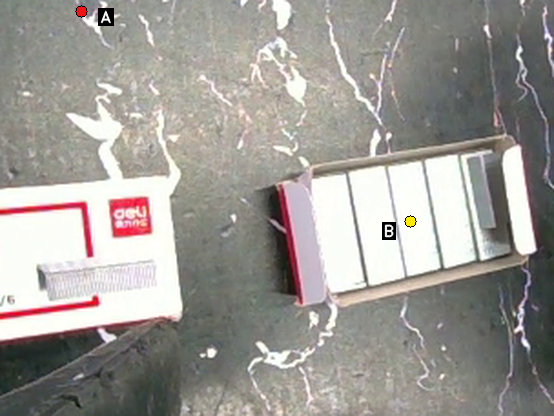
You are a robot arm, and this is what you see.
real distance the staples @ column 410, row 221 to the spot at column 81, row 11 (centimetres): 11.0
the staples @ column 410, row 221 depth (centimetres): 24.2
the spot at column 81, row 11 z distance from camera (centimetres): 22.5
